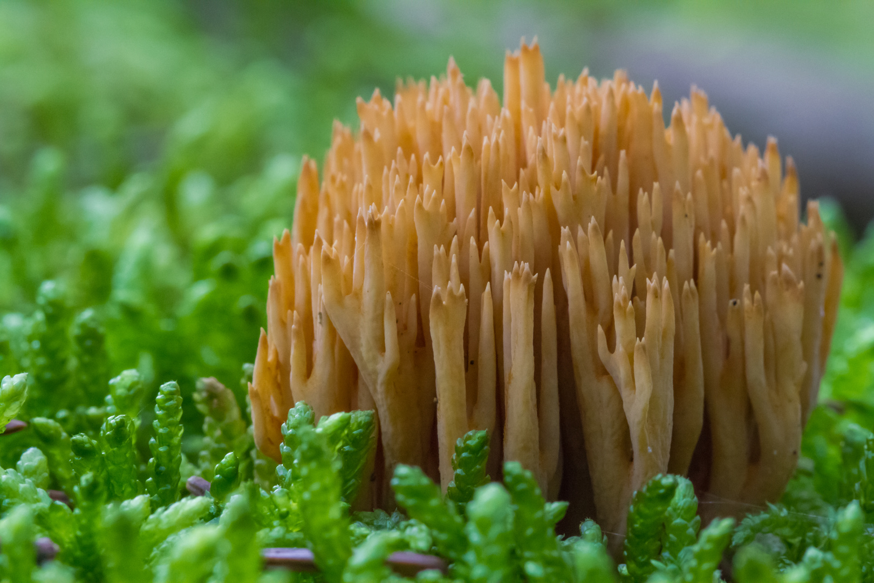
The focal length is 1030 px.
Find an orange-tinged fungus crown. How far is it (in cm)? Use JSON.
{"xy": [555, 287], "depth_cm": 14.3}
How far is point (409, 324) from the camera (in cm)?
14.0
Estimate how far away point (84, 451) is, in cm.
13.8
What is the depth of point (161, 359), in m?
0.19
